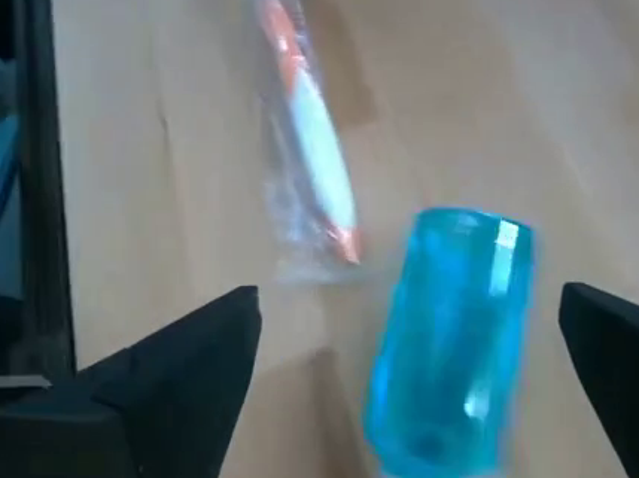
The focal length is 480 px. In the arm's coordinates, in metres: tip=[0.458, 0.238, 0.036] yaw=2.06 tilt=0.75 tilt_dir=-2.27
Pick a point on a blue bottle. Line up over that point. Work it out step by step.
Blue bottle: at (450, 350)
Where the gripper would land: (437, 311)
Gap right in the image: about 0.003 m
Gap up in the image: about -0.011 m
Image right, in the arm's axes = (cos(yaw), sin(yaw)) = (cos(2.06), sin(2.06)) = (-0.470, 0.883)
Image up, in the arm's axes = (-sin(yaw), cos(yaw)) = (-0.883, -0.470)
Move = gap right * image right + gap up * image up = 0.003 * (-0.470, 0.883) + (-0.011) * (-0.883, -0.470) = (0.008, 0.008) m
New position = tip + move = (0.458, 0.238) + (0.008, 0.008) = (0.466, 0.246) m
Length of the move = sqrt(0.008^2 + 0.008^2) = 0.011 m
Lined up before moving (within 0.02 m)? 0.011 < 0.02, so yes
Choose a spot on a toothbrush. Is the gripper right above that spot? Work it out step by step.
Toothbrush: at (319, 145)
Where the gripper would land: (437, 311)
Gap right in the image: about -0.041 m
Gap up in the image: about 0.059 m
Image right, in the arm's axes = (cos(yaw), sin(yaw)) = (cos(2.06), sin(2.06)) = (-0.470, 0.883)
Image up, in the arm's axes = (-sin(yaw), cos(yaw)) = (-0.883, -0.470)
Move = gap right * image right + gap up * image up = -0.041 * (-0.470, 0.883) + 0.059 * (-0.883, -0.470) = (-0.033, -0.064) m
New position = tip + move = (0.458, 0.238) + (-0.033, -0.064) = (0.425, 0.174) m
Length of the move = sqrt((-0.033)^2 + (-0.064)^2) = 0.072 m
Lined up (within 0.02 m)? 0.072 >= 0.02, so no
